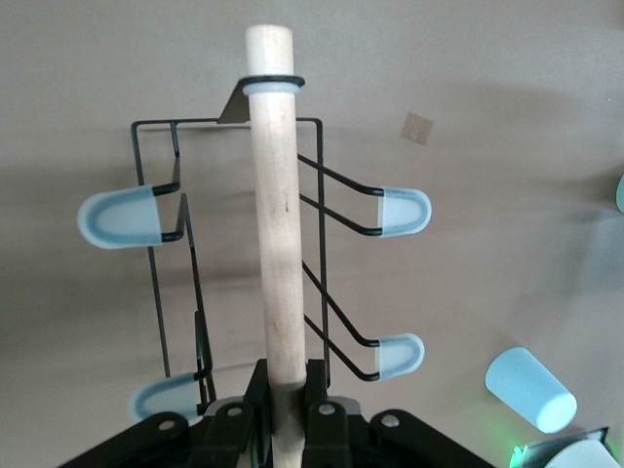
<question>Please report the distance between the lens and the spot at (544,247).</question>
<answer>~0.464 m</answer>
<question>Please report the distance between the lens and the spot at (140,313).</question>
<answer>~0.345 m</answer>
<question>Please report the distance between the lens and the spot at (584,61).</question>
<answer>~0.392 m</answer>
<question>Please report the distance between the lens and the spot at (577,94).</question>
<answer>~0.403 m</answer>
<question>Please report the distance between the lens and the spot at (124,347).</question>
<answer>~0.351 m</answer>
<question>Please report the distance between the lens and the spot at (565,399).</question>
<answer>~0.453 m</answer>
